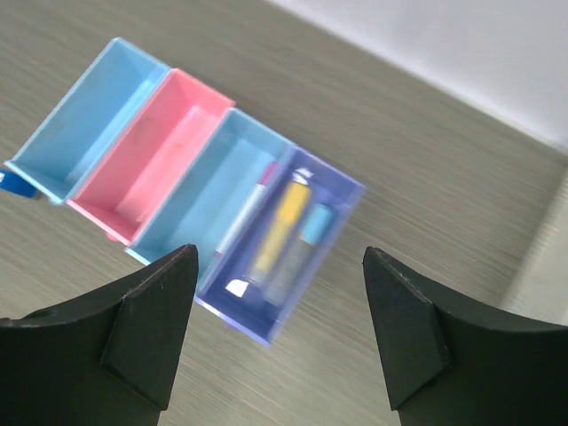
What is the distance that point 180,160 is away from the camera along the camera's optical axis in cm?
40.0

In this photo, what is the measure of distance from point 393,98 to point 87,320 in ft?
1.361

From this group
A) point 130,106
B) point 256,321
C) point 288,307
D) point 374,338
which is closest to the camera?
point 288,307

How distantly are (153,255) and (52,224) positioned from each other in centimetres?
14.7

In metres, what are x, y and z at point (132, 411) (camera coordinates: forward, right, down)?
(0.088, -0.039, 0.051)

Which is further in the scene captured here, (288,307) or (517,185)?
(517,185)

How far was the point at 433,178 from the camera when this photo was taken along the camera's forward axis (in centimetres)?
39.4

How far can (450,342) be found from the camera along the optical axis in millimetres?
72

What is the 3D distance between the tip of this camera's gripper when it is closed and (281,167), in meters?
0.183

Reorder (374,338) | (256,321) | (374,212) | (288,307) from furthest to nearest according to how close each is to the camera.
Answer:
(374,212) > (374,338) > (256,321) > (288,307)

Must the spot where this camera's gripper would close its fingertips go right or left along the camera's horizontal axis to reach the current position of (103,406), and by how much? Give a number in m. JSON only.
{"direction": "left", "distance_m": 0.038}

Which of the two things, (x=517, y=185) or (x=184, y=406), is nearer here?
(x=184, y=406)

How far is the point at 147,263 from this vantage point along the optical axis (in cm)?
30.6

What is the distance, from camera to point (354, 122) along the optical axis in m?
0.409

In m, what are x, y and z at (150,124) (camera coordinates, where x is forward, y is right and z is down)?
(0.360, -0.140, -0.091)

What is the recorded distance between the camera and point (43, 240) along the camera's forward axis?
387mm

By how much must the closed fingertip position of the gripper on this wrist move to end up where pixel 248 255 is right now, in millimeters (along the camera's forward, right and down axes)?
(222, -37, 27)

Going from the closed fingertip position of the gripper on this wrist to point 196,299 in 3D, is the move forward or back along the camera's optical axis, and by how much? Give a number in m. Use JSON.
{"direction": "forward", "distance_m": 0.147}

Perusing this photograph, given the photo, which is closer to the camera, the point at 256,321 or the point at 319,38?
the point at 256,321

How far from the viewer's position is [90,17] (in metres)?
0.441

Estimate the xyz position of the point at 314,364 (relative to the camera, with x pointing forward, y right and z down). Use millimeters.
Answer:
(358, 30, 157)

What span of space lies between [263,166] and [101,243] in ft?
0.656

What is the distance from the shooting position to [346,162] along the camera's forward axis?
0.399 meters

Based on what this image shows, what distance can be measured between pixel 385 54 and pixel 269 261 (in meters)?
0.287

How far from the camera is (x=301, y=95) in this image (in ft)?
1.365

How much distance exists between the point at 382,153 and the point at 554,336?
0.375 meters

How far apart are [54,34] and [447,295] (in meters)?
0.543
